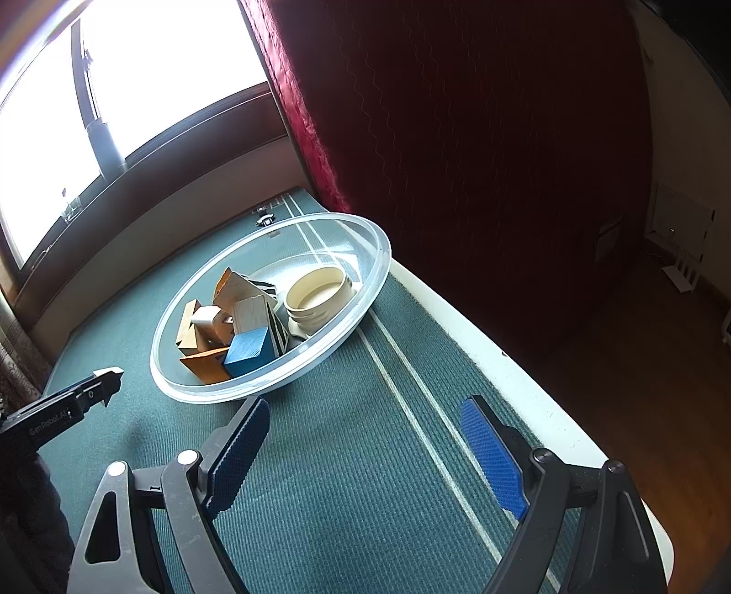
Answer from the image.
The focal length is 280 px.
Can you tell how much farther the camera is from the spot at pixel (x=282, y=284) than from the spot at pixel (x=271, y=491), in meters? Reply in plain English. Seen from the camera, the spot at pixel (x=282, y=284) lies further off than the spot at pixel (x=271, y=491) by about 0.139 meters.
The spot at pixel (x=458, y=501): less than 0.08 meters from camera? No
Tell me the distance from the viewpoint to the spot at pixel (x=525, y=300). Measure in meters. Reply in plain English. The distance between the lens and the spot at pixel (x=525, y=300) is 0.613 meters.
